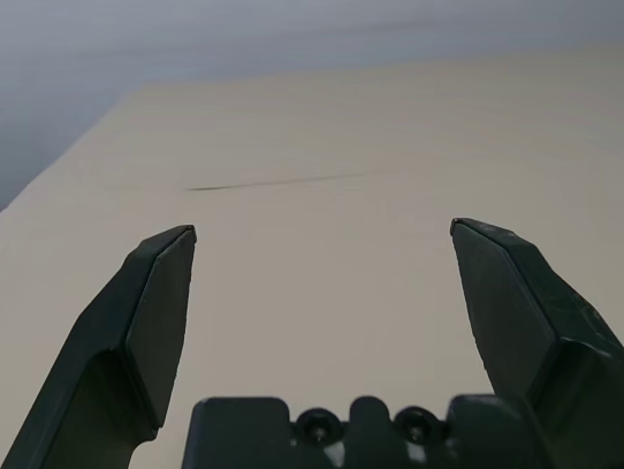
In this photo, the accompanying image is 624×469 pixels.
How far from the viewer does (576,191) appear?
15.93 inches

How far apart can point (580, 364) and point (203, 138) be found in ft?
1.891

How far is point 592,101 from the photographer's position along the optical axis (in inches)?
25.13

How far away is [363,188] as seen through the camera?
43.2 cm

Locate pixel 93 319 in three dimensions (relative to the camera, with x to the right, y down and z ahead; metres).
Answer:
(-0.040, 0.015, 0.081)

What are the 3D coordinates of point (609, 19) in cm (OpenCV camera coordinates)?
(67.1, -48.7, 104.1)

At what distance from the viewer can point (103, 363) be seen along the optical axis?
7.6 cm

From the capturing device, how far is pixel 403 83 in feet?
2.687

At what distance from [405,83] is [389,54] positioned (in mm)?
318

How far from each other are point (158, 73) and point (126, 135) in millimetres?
611

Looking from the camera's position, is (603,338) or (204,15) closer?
(603,338)

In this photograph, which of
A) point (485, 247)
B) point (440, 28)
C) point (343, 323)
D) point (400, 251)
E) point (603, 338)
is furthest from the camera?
point (440, 28)

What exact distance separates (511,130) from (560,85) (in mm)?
262

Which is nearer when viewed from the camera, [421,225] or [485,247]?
[485,247]

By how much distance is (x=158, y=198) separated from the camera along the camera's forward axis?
43.8cm

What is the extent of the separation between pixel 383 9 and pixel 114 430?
113.1 cm

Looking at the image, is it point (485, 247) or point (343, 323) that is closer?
point (485, 247)

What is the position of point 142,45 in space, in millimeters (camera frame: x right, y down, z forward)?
(-436, -486, 1133)

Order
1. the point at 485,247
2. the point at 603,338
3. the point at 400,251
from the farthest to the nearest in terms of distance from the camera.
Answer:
1. the point at 400,251
2. the point at 485,247
3. the point at 603,338

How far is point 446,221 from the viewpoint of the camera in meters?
0.368

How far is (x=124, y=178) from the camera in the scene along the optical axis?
0.488 meters

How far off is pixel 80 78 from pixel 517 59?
1086 mm

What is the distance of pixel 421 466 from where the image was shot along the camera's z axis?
0.190 ft
